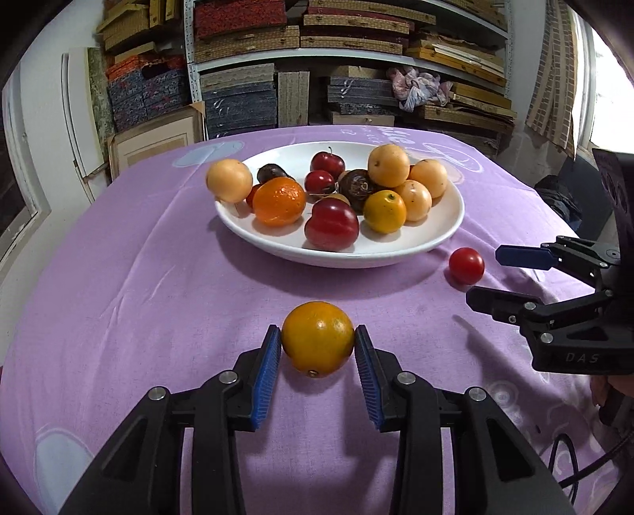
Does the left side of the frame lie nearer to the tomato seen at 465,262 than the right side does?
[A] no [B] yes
A
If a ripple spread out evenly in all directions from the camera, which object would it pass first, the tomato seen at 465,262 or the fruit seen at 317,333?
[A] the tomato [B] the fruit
B
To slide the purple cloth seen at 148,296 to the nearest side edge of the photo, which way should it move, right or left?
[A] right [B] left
B
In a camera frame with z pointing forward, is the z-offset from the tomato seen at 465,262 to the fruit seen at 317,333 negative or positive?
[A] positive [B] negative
B
